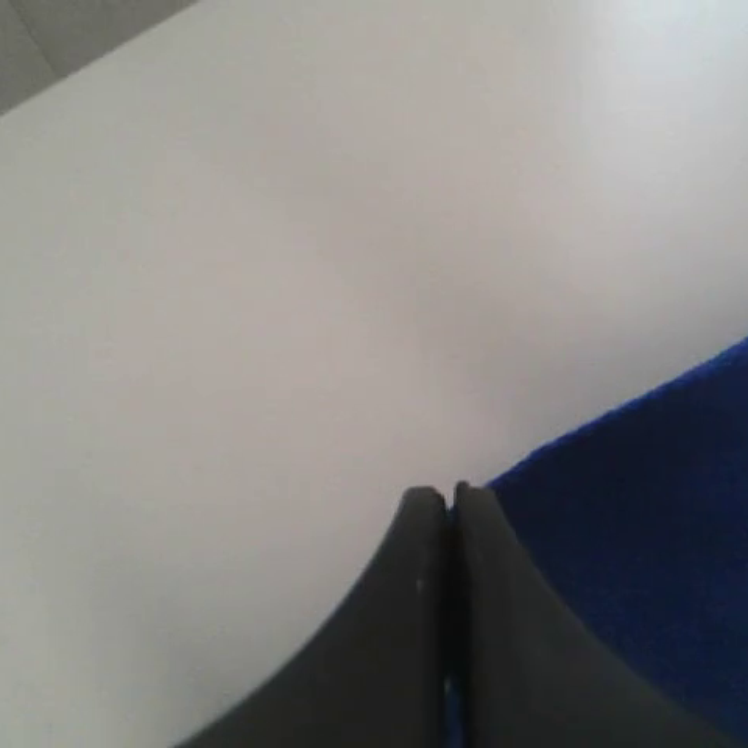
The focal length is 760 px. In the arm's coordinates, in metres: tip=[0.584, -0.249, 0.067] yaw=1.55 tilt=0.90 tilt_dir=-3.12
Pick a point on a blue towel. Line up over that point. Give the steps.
Blue towel: pixel (737, 529)
Spot straight below the gripper: (460, 611)
Error right in the picture ≈ 0.059 m
Error up in the picture ≈ 0.015 m
Picture right, in the arm's axes = (cos(yaw), sin(yaw)) = (cos(1.55), sin(1.55)) = (0.021, 1.000)
Picture up, in the arm's axes = (-sin(yaw), cos(yaw)) = (-1.000, 0.021)
Move = error right × picture right + error up × picture up = 0.059 × (0.021, 1.000) + 0.015 × (-1.000, 0.021) = (-0.014, 0.059) m
Target = tip + move = (0.584, -0.249) + (-0.014, 0.059) = (0.570, -0.190) m
Length of the move = √((-0.014)² + 0.059²) = 0.061 m
Lined up to begin with (within 0.02 m)? 0.061 ≥ 0.02, so no
